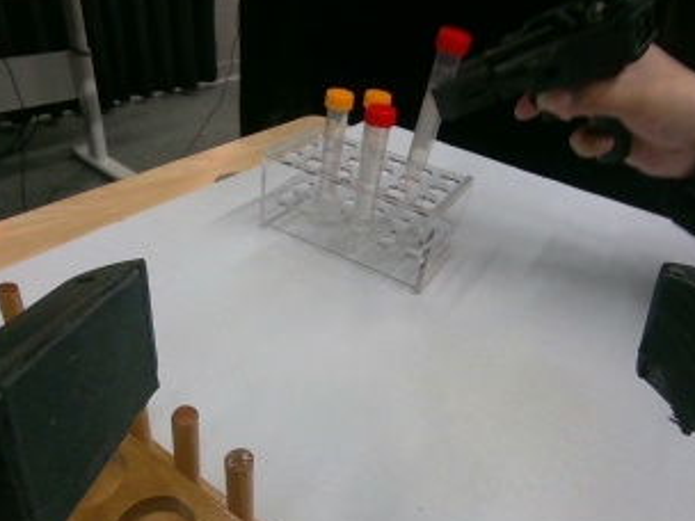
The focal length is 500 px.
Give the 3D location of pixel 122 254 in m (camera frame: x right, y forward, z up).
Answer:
(-0.173, 0.382, 0.004)

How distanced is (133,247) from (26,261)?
2.90 inches

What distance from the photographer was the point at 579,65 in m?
0.301

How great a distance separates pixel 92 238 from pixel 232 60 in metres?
2.679

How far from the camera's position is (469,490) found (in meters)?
0.256

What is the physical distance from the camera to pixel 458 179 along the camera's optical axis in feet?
1.326

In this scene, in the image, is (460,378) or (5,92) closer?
(460,378)

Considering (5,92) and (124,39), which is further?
(124,39)

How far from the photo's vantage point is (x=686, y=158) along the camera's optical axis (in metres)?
0.335

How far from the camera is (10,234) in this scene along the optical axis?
1.379 ft

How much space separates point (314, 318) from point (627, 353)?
228 millimetres

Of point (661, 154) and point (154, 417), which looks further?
point (661, 154)

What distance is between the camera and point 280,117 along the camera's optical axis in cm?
163.2

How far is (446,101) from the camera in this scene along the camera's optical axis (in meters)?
0.340

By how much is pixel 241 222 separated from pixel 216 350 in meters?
0.156

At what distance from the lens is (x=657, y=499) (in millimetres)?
263

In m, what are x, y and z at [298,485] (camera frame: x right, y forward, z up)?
(-0.024, 0.247, -0.112)

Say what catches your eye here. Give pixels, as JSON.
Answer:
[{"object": "clear rack", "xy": [369, 215]}]
